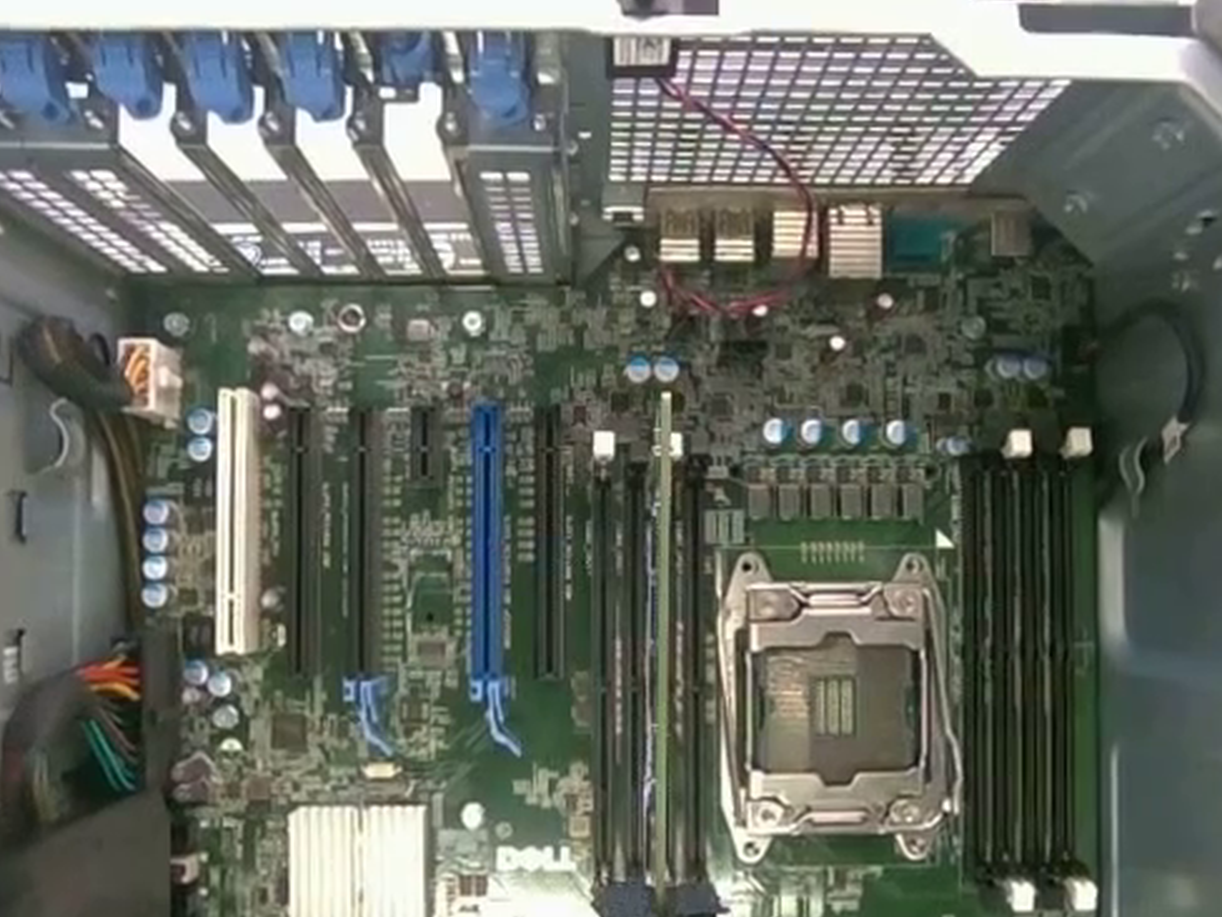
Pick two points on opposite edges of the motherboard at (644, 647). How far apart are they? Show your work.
Real size ≈ 30.3 cm
Edge pixels: (187, 667), (1093, 629)
Size in the image = √((1093 − 187)² + (667 − 629)²) = 907 px
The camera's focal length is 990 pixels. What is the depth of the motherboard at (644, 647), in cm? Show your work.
Depth = focal length × real size ÷ size in the image = 990 × 30.3 ÷ 907 = 33.1 cm
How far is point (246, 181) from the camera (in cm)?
24.9
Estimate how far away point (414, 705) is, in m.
0.329
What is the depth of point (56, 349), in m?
0.268
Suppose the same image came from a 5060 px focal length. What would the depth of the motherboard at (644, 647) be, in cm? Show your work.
Depth = focal length × real size ÷ size in the image = 5060 × 30.3 ÷ 907 = 169.0 cm
